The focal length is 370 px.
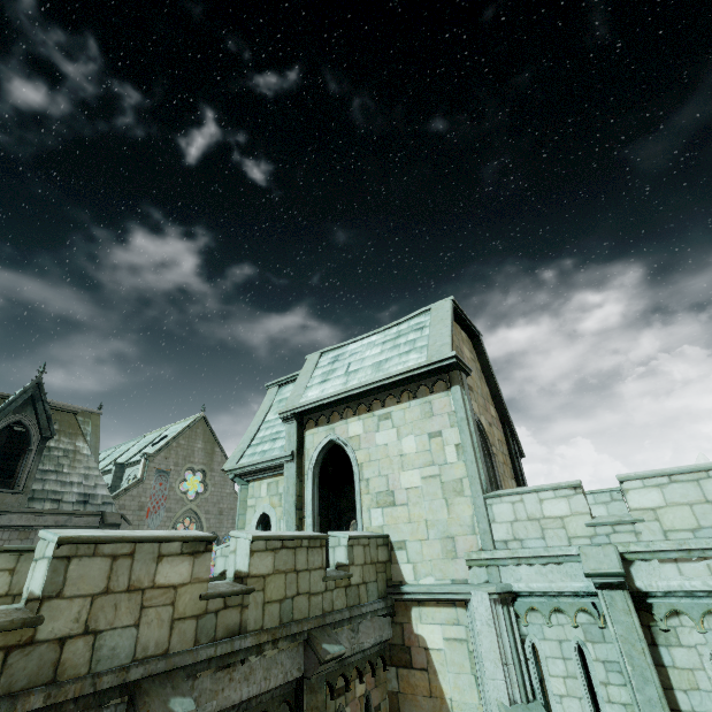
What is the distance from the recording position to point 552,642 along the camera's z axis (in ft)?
25.2

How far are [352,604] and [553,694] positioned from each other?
14.1 feet

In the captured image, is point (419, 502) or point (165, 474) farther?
point (165, 474)

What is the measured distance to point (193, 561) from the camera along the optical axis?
562 centimetres

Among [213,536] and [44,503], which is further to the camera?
[44,503]

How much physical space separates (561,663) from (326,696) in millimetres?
4785

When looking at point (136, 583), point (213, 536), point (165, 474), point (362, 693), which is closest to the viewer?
point (136, 583)

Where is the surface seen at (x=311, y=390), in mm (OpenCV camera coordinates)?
(-1657, 1340, 13565)

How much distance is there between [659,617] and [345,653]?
239 inches

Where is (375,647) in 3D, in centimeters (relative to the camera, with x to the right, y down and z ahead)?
(46, 690, 863)

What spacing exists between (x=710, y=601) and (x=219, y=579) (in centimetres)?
1032

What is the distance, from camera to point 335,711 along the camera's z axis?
7225mm

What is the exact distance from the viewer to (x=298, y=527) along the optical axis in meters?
11.8

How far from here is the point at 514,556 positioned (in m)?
8.27

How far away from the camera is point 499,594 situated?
813cm

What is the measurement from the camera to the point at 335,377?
13.3 meters

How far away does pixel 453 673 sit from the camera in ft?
27.1

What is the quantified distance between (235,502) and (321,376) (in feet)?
125

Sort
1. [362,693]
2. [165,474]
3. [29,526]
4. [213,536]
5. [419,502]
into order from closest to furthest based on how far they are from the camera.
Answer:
[213,536] < [362,693] < [419,502] < [29,526] < [165,474]

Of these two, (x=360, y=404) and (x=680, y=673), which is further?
(x=360, y=404)

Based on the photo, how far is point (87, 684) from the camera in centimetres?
407

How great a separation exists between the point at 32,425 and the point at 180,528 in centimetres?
3814

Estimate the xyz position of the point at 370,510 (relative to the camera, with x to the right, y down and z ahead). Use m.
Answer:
(0.44, 4.60, 10.83)
